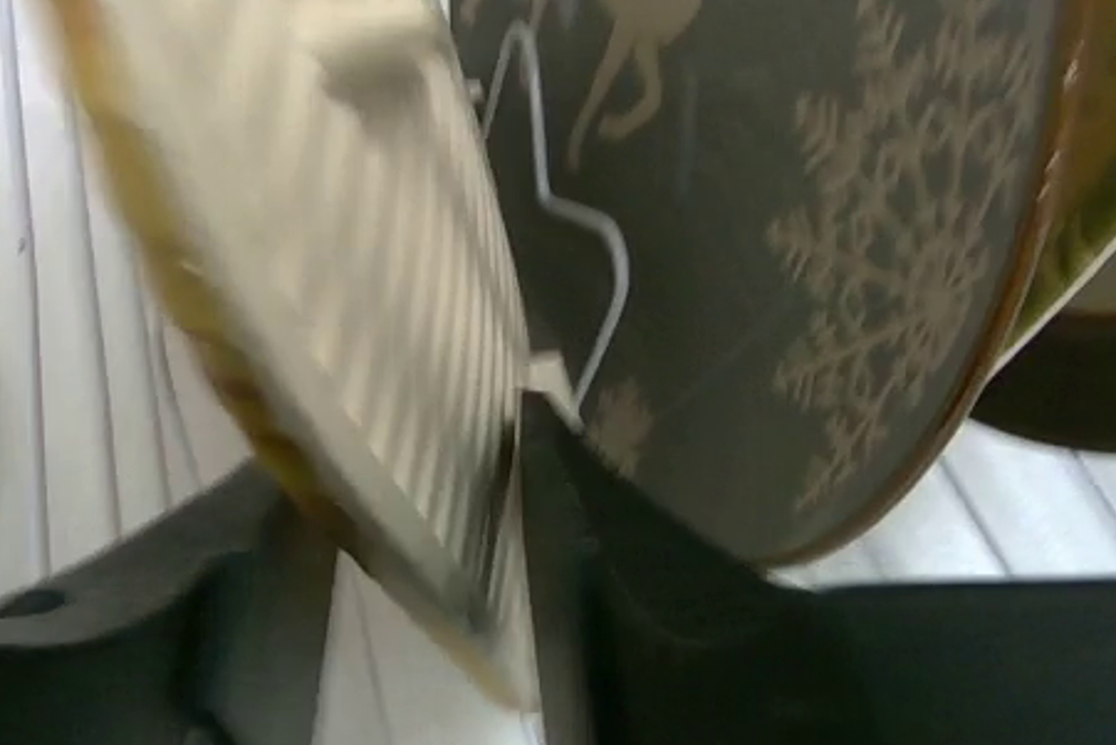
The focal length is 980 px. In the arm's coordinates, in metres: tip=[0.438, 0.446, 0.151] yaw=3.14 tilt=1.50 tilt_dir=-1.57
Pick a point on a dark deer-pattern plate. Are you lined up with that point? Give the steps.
Dark deer-pattern plate: at (807, 115)
Going straight down, the gripper lands at: (430, 420)
Gap right in the picture ≈ 0.062 m
Gap up in the picture ≈ 0.043 m
Picture right, in the arm's axes = (cos(yaw), sin(yaw)) = (cos(3.14), sin(3.14)) = (-1.000, 0.002)
Picture up, in the arm's axes = (-sin(yaw), cos(yaw)) = (-0.002, -1.000)
Move = gap right × picture right + gap up × picture up = 0.062 × (-1.000, 0.002) + 0.043 × (-0.002, -1.000) = (-0.062, -0.043) m
Target = tip + move = (0.438, 0.446) + (-0.062, -0.043) = (0.376, 0.403) m
Length of the move = √((-0.062)² + (-0.043)²) = 0.075 m
Lined up (within 0.02 m)? 0.075 ≥ 0.02, so no
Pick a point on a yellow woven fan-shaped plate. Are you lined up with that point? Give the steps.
Yellow woven fan-shaped plate: at (241, 139)
Going straight down, the gripper lands at: (430, 420)
Gap right in the picture ≈ -0.006 m
Gap up in the picture ≈ -0.019 m, ignoring height (the point only appears above the landing spot because of the viewpoint)
Picture right, in the arm's axes = (cos(yaw), sin(yaw)) = (cos(3.14), sin(3.14)) = (-1.000, 0.002)
Picture up, in the arm's axes = (-sin(yaw), cos(yaw)) = (-0.002, -1.000)
Move = gap right × picture right + gap up × picture up = -0.006 × (-1.000, 0.002) + (-0.019) × (-0.002, -1.000) = (0.006, 0.019) m
Target = tip + move = (0.438, 0.446) + (0.006, 0.019) = (0.444, 0.465) m
Length of the move = √(0.006² + 0.019²) = 0.01992 m
Lined up (within 0.02 m)? 0.01992 < 0.02, so yes
